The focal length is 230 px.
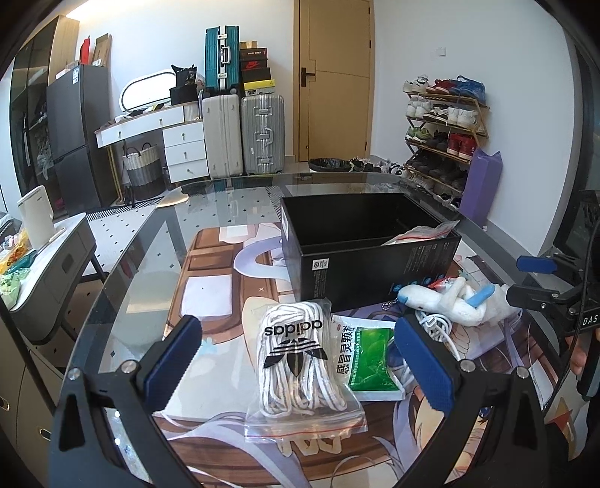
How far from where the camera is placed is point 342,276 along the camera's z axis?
193 mm

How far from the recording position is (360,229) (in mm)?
310

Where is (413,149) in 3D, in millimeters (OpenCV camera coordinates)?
(1019, -888, 1720)

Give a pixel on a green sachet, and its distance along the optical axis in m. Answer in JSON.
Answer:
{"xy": [369, 360], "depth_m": 0.159}

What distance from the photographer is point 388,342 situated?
6.71 inches

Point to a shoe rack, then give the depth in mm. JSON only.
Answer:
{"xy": [446, 131], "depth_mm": 1315}

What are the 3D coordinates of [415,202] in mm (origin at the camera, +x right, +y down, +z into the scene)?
(154, -62, 272)

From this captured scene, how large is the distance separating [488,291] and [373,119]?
8.981 ft

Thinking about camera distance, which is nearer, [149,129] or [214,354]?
[214,354]

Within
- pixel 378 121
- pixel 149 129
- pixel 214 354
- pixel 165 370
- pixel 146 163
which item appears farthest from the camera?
pixel 378 121

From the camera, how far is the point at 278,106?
1561mm

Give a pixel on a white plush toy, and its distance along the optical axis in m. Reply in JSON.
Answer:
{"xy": [450, 300], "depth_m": 0.163}

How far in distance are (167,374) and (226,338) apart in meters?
0.133

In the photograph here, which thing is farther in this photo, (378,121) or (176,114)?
(378,121)

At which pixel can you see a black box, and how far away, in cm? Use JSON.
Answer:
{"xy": [375, 259], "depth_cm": 19.0}

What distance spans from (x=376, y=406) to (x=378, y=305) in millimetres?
110

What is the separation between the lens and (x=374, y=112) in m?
2.233

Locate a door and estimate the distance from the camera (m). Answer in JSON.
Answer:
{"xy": [334, 79], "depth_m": 1.928}

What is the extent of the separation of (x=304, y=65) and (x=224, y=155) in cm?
127.6

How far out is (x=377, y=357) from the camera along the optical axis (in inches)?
6.29

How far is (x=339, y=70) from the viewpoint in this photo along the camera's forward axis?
187.4cm

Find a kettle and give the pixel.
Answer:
(36,218)

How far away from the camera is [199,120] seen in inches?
58.66
